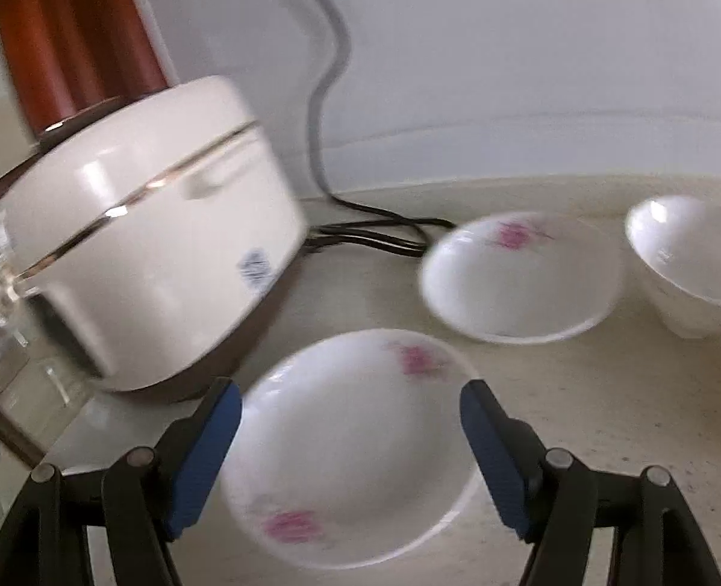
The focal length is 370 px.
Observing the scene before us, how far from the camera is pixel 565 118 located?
251 mm

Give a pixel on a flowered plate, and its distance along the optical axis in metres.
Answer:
(346,455), 0.187 metres

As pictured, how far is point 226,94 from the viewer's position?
25.4cm

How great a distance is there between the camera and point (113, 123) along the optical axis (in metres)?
0.167

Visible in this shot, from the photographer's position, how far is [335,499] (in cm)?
16.8

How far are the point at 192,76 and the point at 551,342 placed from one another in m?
0.474

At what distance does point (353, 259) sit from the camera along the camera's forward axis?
348mm

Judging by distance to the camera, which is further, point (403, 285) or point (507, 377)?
point (403, 285)

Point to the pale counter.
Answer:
(617,442)

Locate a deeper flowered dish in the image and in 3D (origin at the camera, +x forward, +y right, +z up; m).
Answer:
[521, 280], at (0.246, 0.114, 0.009)

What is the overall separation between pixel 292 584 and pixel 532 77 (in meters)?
0.374

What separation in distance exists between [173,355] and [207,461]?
15.9 centimetres

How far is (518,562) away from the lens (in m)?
0.116

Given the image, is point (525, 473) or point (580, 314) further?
point (580, 314)

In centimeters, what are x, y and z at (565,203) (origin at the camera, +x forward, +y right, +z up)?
(29.0, 18.3, 8.0)

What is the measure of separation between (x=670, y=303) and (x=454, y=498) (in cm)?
15.3

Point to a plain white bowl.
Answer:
(702,268)

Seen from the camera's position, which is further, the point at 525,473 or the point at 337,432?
the point at 337,432

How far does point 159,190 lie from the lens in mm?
193

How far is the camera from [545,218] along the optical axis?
26.7 centimetres

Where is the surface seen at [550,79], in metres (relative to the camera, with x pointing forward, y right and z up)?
(0.235, 0.154, 0.172)
